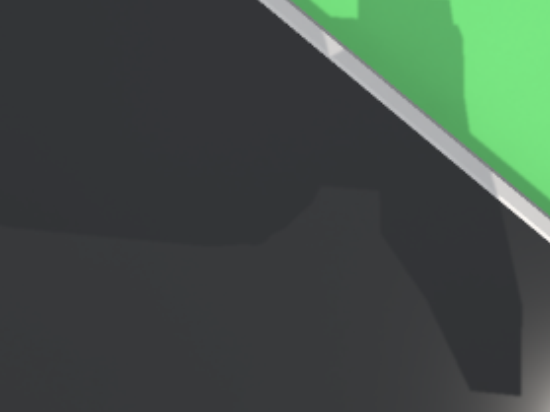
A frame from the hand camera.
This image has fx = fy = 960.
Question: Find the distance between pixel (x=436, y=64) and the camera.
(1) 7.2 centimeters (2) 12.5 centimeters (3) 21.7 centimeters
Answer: 2

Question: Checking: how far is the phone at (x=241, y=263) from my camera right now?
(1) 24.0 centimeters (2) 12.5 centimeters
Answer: 2

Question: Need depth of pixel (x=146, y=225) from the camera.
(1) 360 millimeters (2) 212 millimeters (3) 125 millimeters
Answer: 3

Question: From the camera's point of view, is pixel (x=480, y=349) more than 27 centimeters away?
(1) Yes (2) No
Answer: 2

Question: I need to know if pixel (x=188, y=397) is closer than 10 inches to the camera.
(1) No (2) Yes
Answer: 2

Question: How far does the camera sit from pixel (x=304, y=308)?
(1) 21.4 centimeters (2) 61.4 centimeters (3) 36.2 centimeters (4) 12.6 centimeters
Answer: 4

